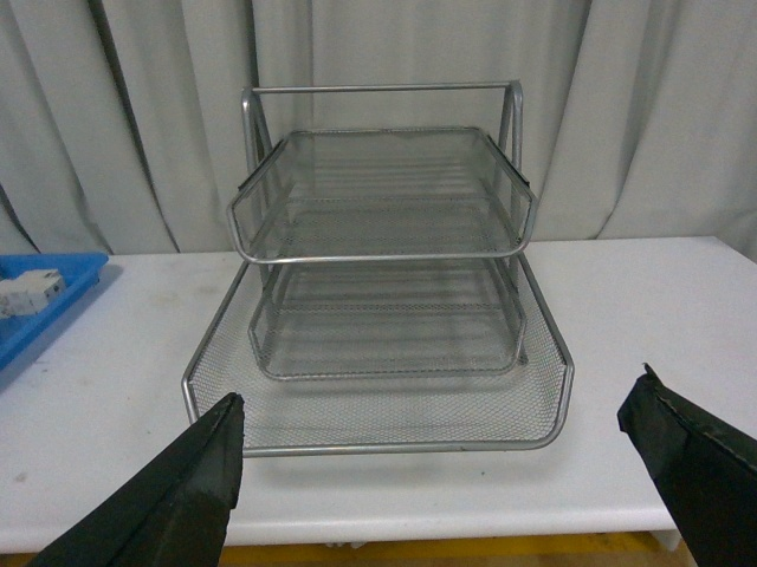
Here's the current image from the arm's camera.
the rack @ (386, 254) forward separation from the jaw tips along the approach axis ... 25.7 cm
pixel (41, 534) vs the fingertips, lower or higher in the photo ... lower
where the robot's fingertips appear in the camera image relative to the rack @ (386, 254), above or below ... below
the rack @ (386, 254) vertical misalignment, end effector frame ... down: 9.1 cm
